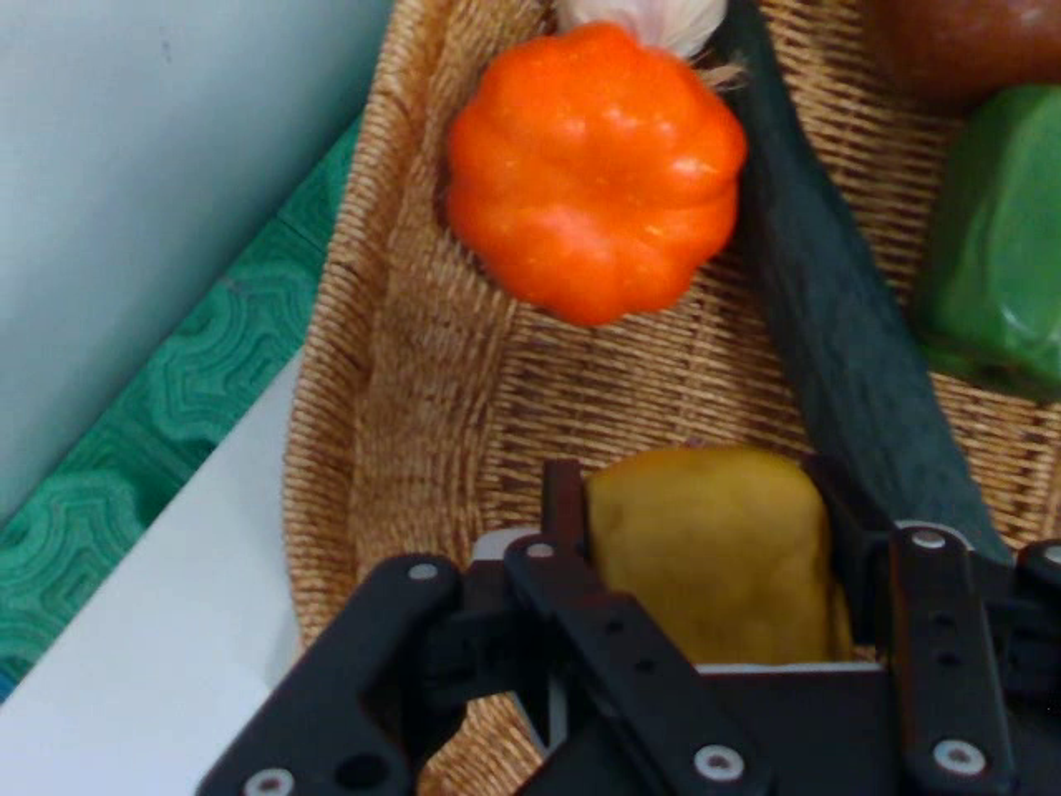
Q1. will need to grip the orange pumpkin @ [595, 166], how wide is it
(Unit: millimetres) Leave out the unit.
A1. 83

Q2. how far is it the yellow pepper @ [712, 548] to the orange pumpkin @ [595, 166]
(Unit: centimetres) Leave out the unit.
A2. 14

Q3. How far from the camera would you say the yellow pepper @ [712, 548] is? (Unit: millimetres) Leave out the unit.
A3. 165

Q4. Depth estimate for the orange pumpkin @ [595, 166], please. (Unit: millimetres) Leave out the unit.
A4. 276

